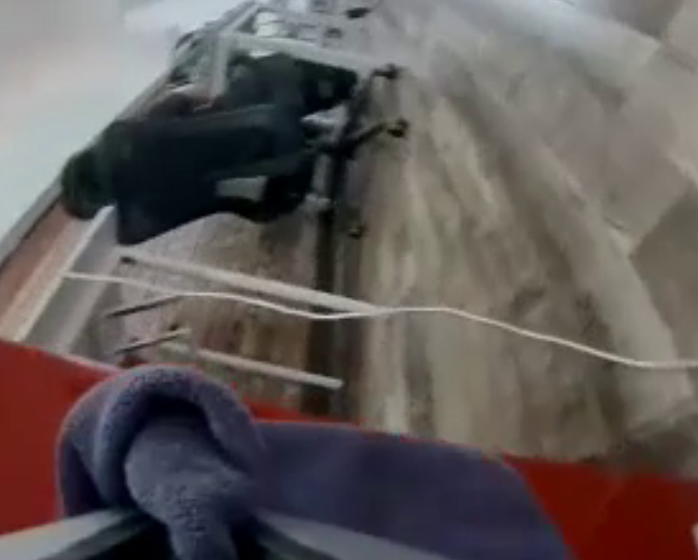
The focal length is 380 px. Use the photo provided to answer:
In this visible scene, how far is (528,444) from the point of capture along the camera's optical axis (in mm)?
468

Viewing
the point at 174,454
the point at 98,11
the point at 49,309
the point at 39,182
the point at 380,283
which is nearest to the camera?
the point at 174,454

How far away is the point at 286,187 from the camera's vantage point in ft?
4.43

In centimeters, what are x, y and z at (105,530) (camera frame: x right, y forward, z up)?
(-5.1, 6.4, -5.8)

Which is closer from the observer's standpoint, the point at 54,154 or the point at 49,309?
the point at 49,309

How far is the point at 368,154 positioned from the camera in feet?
5.49

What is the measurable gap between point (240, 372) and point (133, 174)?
751 millimetres

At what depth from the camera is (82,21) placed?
2862mm

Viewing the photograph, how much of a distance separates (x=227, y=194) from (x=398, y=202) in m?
0.56

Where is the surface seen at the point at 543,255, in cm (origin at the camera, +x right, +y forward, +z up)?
(27.5, 56.3, 3.6)

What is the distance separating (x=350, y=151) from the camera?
1.52 m

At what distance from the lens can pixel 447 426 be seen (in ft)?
2.08

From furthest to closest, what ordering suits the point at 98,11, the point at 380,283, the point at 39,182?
1. the point at 98,11
2. the point at 39,182
3. the point at 380,283

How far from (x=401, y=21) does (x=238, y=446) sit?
2.01 m

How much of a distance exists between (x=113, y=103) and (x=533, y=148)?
238.4 cm

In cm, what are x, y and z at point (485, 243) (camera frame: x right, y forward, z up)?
(23.9, 71.2, 6.5)

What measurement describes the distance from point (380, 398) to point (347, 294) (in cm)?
56.2

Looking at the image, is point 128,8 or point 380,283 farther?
point 128,8

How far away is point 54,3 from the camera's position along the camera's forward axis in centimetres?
255.6

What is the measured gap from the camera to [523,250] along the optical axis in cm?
60.7

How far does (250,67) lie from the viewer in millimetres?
1200

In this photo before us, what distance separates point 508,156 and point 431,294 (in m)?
0.30

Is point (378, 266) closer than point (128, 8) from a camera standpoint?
Yes
